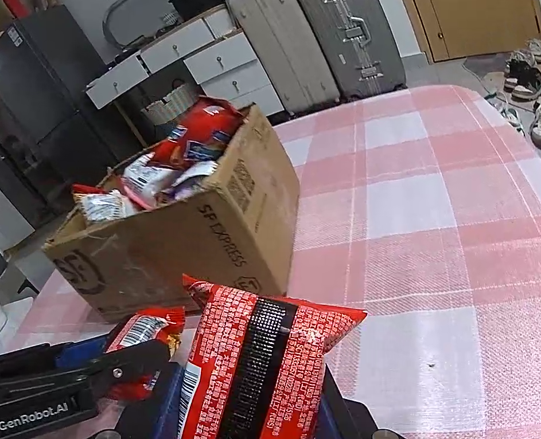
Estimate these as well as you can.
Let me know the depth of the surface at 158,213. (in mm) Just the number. 222
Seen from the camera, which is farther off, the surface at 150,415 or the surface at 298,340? surface at 298,340
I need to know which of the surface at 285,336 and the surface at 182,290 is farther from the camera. surface at 182,290
